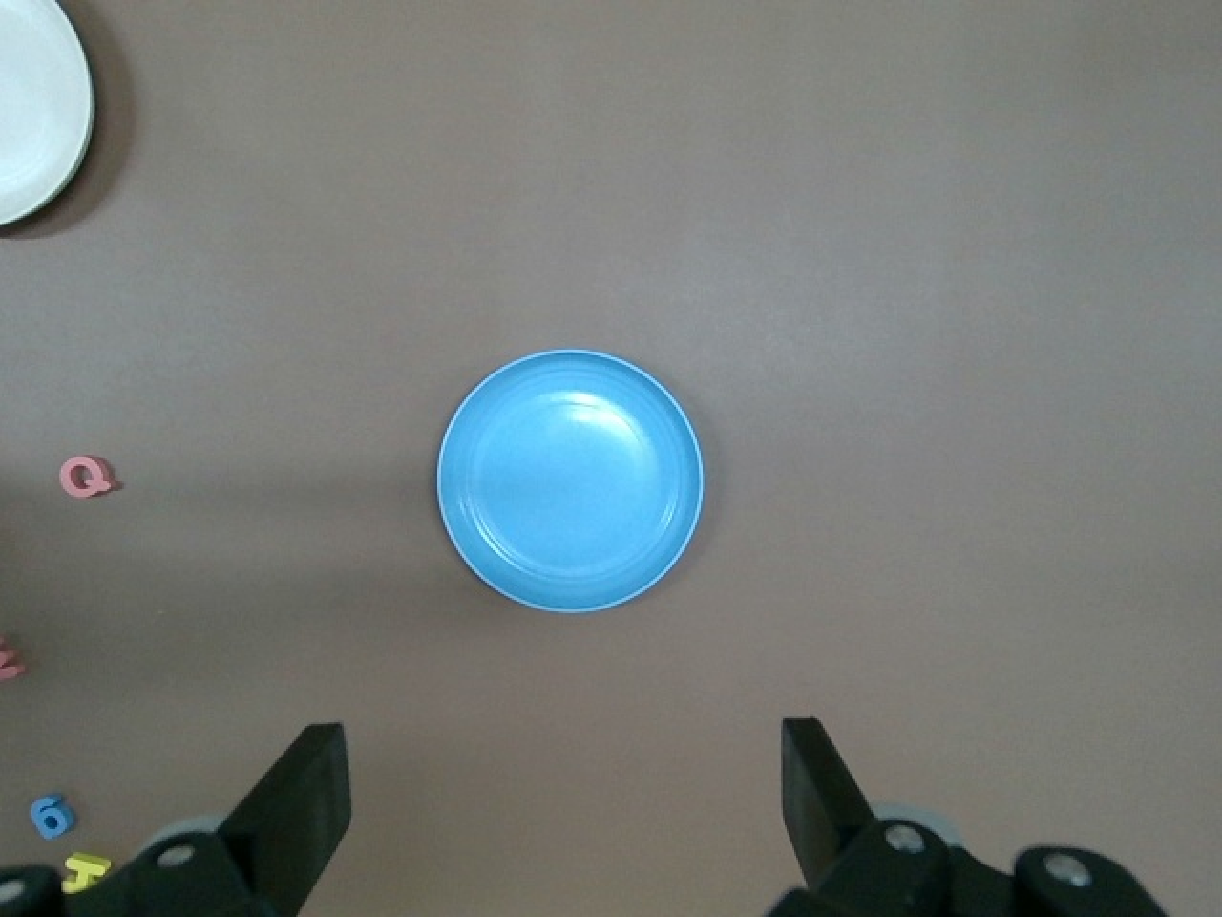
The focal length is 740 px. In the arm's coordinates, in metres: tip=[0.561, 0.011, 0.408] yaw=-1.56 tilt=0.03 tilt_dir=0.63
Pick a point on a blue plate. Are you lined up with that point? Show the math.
Blue plate: at (569, 480)
Going straight down, the gripper lands at: (606, 492)
Error right in the image ≈ -0.027 m
Error up in the image ≈ 0.009 m
Image right, in the arm's axes = (cos(yaw), sin(yaw)) = (cos(-1.56), sin(-1.56)) = (0.011, -1.000)
Image up, in the arm's axes = (-sin(yaw), cos(yaw)) = (1.000, 0.011)
Move = error right * image right + error up * image up = -0.027 * (0.011, -1.000) + 0.009 * (1.000, 0.011) = (0.009, 0.027) m
Target = tip + move = (0.561, 0.011) + (0.009, 0.027) = (0.570, 0.038) m
Length of the move = sqrt(0.009^2 + 0.027^2) = 0.028 m
Lined up (within 0.02 m)? 0.028 >= 0.02, so no
